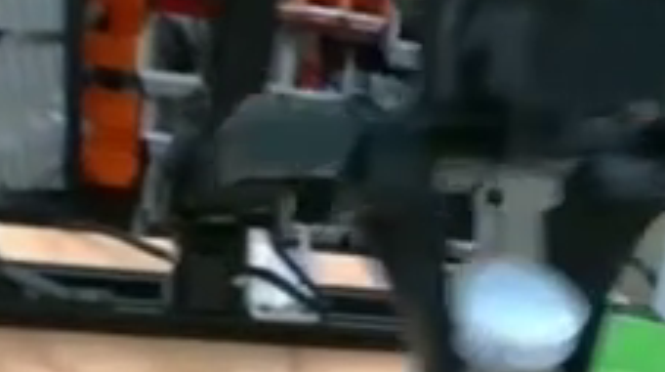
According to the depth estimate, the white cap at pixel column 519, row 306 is 301mm from the camera.
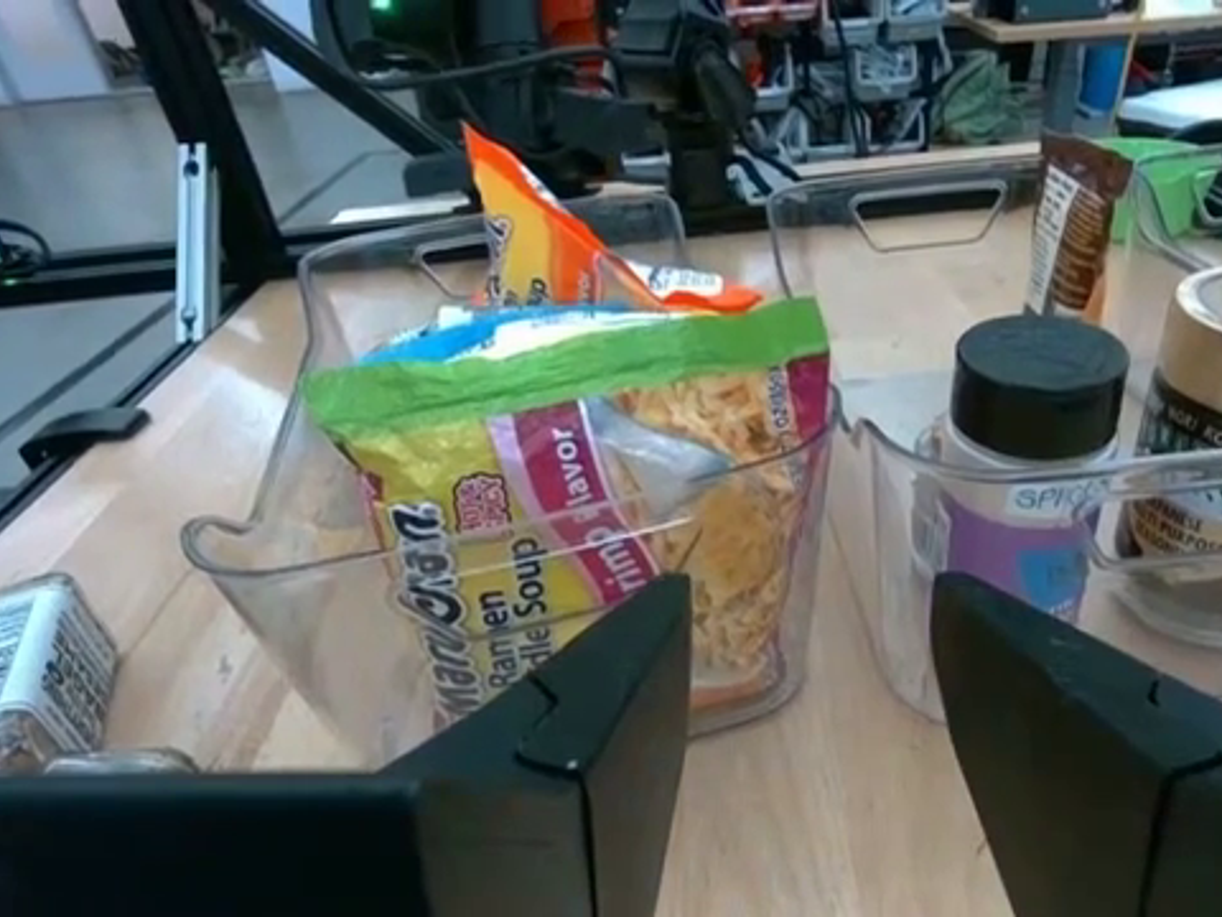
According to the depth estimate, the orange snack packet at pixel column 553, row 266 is 301mm from the camera.
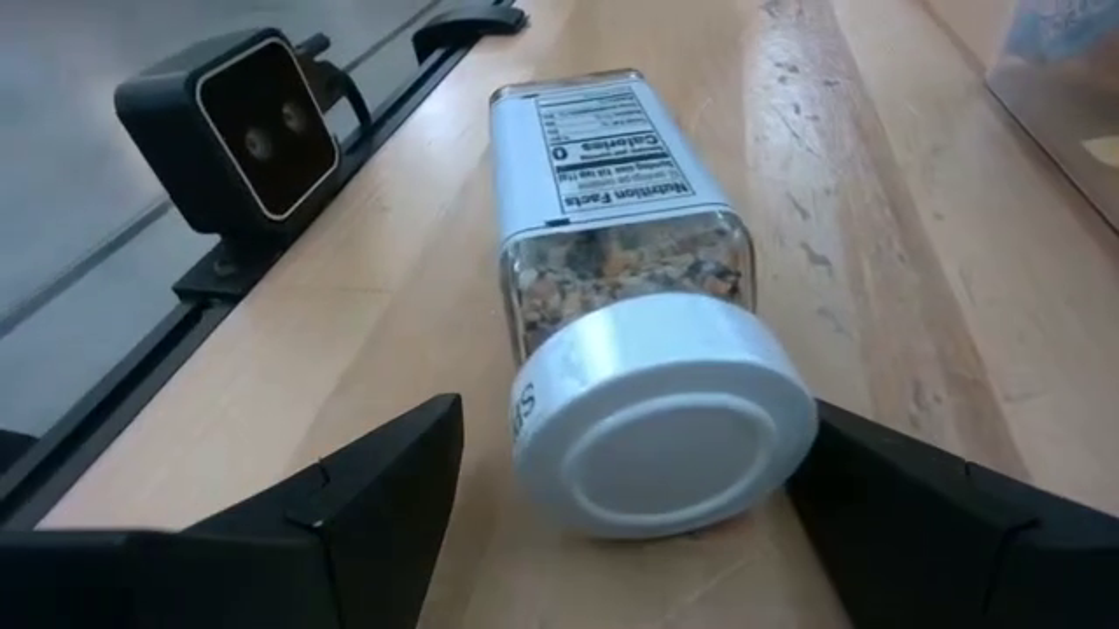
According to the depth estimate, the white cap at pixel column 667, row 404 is 71mm from the camera.
